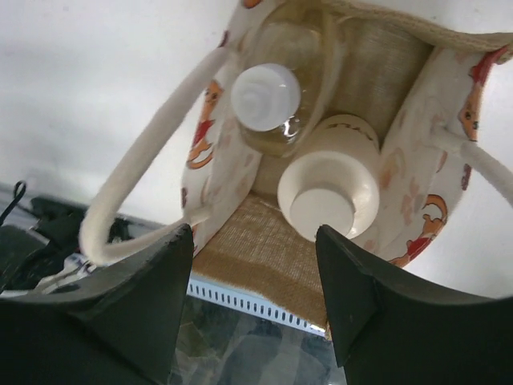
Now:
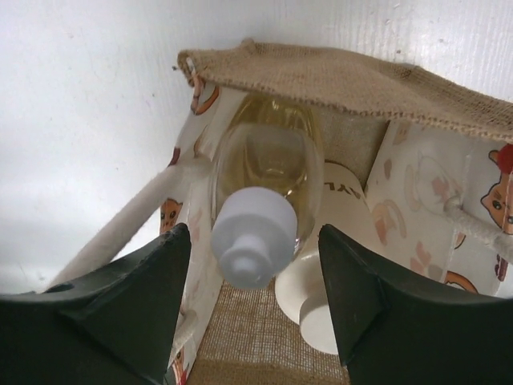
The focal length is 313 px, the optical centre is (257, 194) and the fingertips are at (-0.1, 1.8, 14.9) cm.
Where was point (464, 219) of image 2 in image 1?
[443, 136]
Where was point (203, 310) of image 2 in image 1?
[218, 213]
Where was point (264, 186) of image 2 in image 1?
[277, 63]
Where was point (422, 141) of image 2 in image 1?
[429, 82]
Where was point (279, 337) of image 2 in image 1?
[276, 250]
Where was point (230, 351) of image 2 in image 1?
[232, 250]
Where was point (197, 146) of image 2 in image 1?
[242, 44]
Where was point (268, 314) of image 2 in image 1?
[271, 234]
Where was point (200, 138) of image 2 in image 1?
[245, 37]
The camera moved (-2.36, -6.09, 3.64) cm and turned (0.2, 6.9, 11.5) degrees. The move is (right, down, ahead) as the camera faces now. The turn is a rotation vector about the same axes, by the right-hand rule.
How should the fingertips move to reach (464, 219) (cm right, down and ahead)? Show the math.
In image 1: (443, 136)
Lens distortion: small
Corrected for the turn = (443, 136) rotated by (-0.2, -6.9, -11.5) degrees = (381, 110)
Shift in y = 110 - 219 = -109 px
Pixels from centre = 110 - 194 = -84 px
Depth = (focal length · move down - pixels from centre · move ahead) / shift = (313 · (-6.09) - (-84) · 3.64) / (-109) = (-1906.17 - (-305.76)) / (-109) = -1600.41 / (-109) = 14.7 cm
Right of the camera = (x - centre x) · depth / focal length = (464 - 257) · 14.7 / 313 = 9.7 cm
Down from the camera = (y - centre y) · depth / focal length = (219 - 194) · 14.7 / 313 = 1.2 cm
From the fingertips = (right, down, depth) - fingertips = (9.7, 1.2, 14.7) - (-0.1, 1.8, 14.9) = (9.8, -0.6, -0.2) cm
Between the fingers? no
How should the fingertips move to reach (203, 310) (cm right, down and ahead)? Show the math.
In image 1: (218, 213)
Lens distortion: small
Corrected for the turn = (218, 213) rotated by (-0.2, -6.9, -11.5) degrees = (184, 226)
Shift in y = 226 - 310 = -84 px
Pixels from centre = 226 - 194 = 32 px
Depth = (focal length · move down - pixels from centre · move ahead) / shift = (313 · (-6.09) - 32 · 3.64) / (-84) = (-1906.17 - 116.48) / (-84) = -2022.65 / (-84) = 24.1 cm
Right of the camera = (x - centre x) · depth / focal length = (203 - 257) · 24.1 / 313 = -4.2 cm
Down from the camera = (y - centre y) · depth / focal length = (310 - 194) · 24.1 / 313 = 8.9 cm
From the fingertips = (right, down, depth) - fingertips = (-4.2, 8.9, 24.1) - (-0.1, 1.8, 14.9) = (-4.1, 7.1, 9.2) cm
Between the fingers? no
